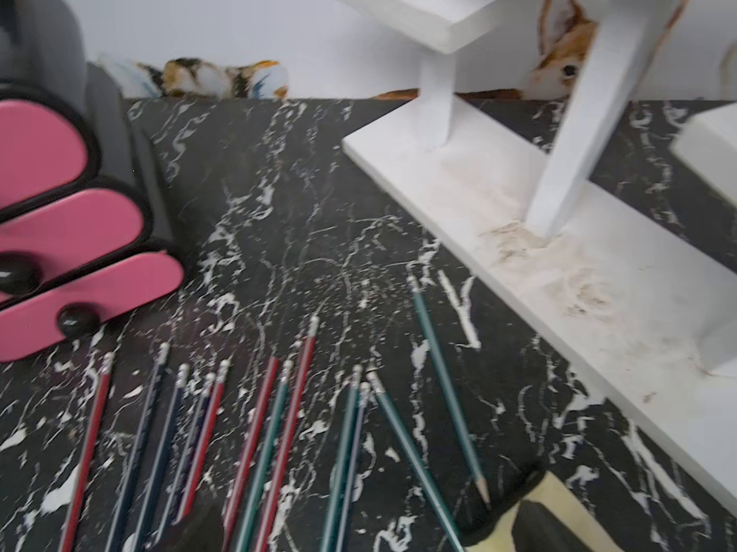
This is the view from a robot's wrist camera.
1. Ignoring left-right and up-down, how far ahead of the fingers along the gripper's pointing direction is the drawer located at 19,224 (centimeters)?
Around 18 centimeters forward.
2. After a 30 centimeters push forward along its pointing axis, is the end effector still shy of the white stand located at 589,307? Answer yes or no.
No
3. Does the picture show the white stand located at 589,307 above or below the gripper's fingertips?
In the picture, the white stand located at 589,307 is above the gripper's fingertips.
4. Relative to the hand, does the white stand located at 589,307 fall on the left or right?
Confirmed: right.
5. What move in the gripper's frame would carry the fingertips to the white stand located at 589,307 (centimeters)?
The hand-frame displacement from the fingertips to the white stand located at 589,307 is 17 centimeters to the right, 3 centimeters down and 20 centimeters forward.
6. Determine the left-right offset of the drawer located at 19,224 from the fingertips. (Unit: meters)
For the drawer located at 19,224: 0.24 meters to the left.
